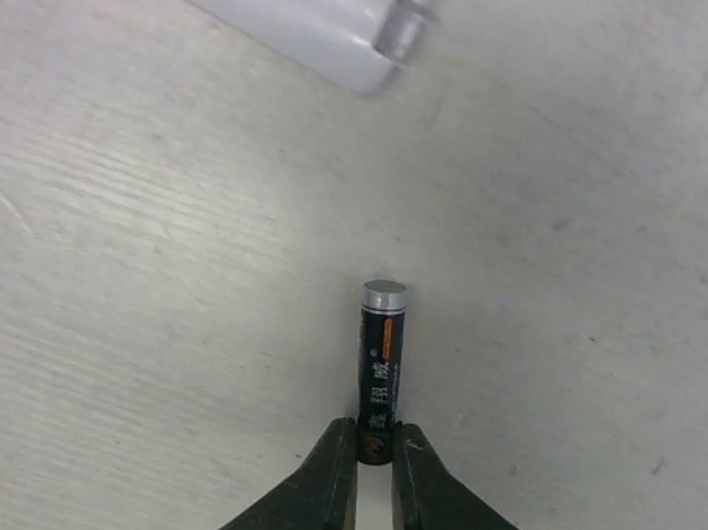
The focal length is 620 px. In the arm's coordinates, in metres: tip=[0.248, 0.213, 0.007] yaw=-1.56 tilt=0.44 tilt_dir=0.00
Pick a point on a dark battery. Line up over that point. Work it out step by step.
Dark battery: pixel (380, 360)
Where the gripper would land: (373, 424)
Offset right in the image: about 0.001 m
Offset up in the image: about 0.022 m
Image right, in the arm's axes = (cos(yaw), sin(yaw)) = (cos(-1.56), sin(-1.56)) = (0.011, -1.000)
Image up, in the arm's axes = (-sin(yaw), cos(yaw)) = (1.000, 0.011)
Move = offset right * image right + offset up * image up = 0.001 * (0.011, -1.000) + 0.022 * (1.000, 0.011) = (0.022, -0.001) m
Goal = tip + move = (0.248, 0.213) + (0.022, -0.001) = (0.270, 0.212) m
Length of the move = sqrt(0.022^2 + (-0.001)^2) = 0.022 m
Lined up before moving (within 0.02 m)? 0.022 >= 0.02, so no
